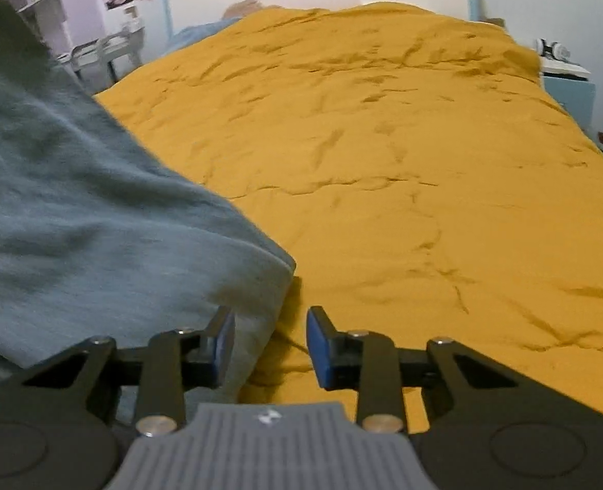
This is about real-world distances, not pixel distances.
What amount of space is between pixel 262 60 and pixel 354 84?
0.403 metres

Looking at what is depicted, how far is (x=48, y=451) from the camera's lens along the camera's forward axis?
45 mm

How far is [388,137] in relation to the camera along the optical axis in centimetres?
63.2

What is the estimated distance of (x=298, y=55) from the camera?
44.01 inches

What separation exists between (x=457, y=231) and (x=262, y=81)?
32.67 inches

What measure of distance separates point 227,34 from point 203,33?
153mm

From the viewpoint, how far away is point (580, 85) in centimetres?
113.4

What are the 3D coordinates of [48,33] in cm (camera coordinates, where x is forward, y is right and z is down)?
(192.4, -171.4, -144.0)

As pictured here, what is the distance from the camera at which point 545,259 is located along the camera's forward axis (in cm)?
35.1

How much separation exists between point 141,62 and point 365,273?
7.115 feet

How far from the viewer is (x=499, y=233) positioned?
15.55 inches

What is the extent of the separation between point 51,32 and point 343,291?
2720mm

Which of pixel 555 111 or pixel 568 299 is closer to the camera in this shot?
pixel 568 299

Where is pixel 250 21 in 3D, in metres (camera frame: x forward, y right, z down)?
(1.309, -0.187, -0.866)

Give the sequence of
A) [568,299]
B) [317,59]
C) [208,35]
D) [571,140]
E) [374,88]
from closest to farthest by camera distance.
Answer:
[568,299], [571,140], [374,88], [317,59], [208,35]

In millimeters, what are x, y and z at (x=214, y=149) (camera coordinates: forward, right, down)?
(704, -163, -181)

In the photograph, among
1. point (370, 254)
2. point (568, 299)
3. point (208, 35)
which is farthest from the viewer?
point (208, 35)

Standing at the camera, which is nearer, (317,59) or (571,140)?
(571,140)

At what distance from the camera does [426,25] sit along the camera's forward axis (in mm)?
1035

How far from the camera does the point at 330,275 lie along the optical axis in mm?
388

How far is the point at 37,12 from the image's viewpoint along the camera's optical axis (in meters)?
1.811

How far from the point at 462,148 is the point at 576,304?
0.344 m

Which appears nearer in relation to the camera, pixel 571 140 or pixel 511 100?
pixel 571 140
